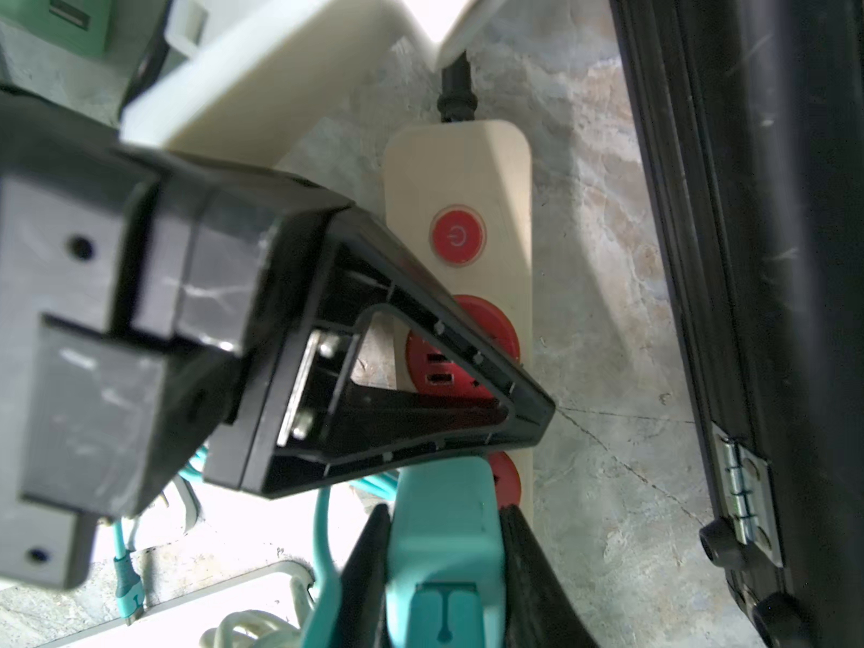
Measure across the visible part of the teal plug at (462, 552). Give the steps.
True size ~ 2.4 cm
Opposite edges: (387, 552), (504, 552)
Size in the image = 504 - 387 = 117 px
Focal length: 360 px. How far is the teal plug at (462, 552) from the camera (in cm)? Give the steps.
Distance from the camera = focal length * true size / size in the image = 360 * 2.4 / 117 = 7.4 cm
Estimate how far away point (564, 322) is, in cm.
14.2
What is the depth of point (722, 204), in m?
0.088
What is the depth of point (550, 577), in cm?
7.0
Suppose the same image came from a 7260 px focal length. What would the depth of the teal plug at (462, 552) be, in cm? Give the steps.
Distance from the camera = focal length * true size / size in the image = 7260 * 2.4 / 117 = 148.9 cm
